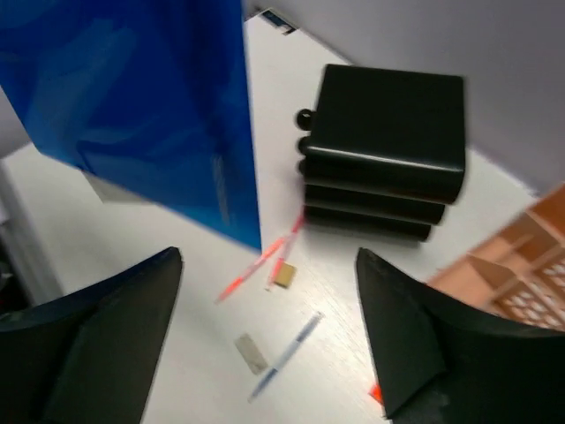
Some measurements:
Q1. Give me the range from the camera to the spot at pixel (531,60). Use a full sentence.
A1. From the lens, the spot at pixel (531,60) is about 0.475 metres away.

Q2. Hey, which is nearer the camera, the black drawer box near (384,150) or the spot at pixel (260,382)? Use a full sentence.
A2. Looking at the black drawer box near (384,150) and the spot at pixel (260,382), what sits nearer the lens is the black drawer box near (384,150).

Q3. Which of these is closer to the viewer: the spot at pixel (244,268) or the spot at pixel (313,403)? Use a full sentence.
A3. The spot at pixel (244,268) and the spot at pixel (313,403) differ in depth, and the closer of them is the spot at pixel (313,403).

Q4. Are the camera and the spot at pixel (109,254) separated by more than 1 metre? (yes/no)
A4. no

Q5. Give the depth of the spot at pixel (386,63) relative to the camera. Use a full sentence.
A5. The spot at pixel (386,63) is at a depth of 0.679 metres.

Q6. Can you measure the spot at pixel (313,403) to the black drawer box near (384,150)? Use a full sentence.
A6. The distance from the spot at pixel (313,403) to the black drawer box near (384,150) is 0.341 metres.

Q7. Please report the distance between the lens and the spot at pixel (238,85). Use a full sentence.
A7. The depth at the spot at pixel (238,85) is 0.156 metres.

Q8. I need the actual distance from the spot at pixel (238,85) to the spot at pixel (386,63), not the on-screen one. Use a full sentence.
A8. The distance of the spot at pixel (238,85) from the spot at pixel (386,63) is about 0.620 metres.

